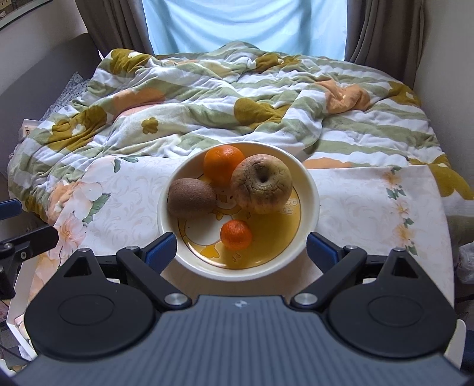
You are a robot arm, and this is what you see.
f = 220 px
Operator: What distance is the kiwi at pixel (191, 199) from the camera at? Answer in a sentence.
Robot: The kiwi at pixel (191, 199) lies at roughly 0.259 m from the camera.
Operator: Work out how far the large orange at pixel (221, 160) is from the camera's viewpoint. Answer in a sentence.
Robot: The image puts the large orange at pixel (221, 160) at a depth of 0.277 m.
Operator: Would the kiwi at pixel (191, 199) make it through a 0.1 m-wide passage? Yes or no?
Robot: yes
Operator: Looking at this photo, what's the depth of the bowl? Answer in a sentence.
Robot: The estimated depth of the bowl from the camera is 0.245 m.
